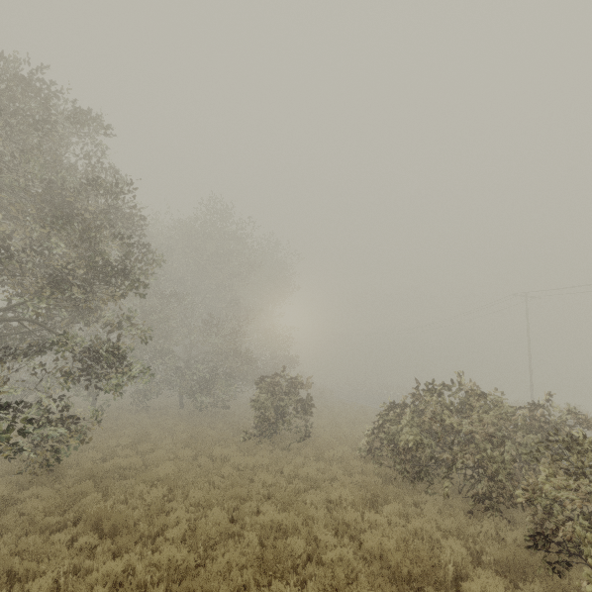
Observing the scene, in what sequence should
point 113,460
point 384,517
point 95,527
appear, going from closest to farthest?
point 95,527 → point 384,517 → point 113,460

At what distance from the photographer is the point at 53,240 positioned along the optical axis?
287 inches

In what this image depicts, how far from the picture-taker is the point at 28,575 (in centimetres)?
522

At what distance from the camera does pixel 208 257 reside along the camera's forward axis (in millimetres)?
24169

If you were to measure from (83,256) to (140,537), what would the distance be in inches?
270

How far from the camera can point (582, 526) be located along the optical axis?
5.38 metres

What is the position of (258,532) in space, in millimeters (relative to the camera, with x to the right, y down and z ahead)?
(-831, 5237, 6968)

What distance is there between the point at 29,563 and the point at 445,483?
8916 mm

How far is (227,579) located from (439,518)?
5.30 m

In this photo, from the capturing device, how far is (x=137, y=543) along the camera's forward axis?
6.40 m

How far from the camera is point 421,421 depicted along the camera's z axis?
32.9ft

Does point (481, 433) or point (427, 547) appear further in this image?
point (481, 433)

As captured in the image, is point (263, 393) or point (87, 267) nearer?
point (87, 267)

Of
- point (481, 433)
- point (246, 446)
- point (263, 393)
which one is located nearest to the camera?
point (481, 433)

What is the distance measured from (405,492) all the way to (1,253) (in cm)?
1246

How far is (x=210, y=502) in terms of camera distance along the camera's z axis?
836cm

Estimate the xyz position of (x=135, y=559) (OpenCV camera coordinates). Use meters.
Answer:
(-2.95, 4.84, 5.73)

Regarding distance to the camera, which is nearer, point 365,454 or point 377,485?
point 377,485

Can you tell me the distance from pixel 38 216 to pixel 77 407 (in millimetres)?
22114

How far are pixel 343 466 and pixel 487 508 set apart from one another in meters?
5.10

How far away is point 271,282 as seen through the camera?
34.7 meters

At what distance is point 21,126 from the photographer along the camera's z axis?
8.62 meters

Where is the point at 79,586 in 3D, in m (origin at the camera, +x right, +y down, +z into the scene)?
(-3.44, 4.62, 4.94)
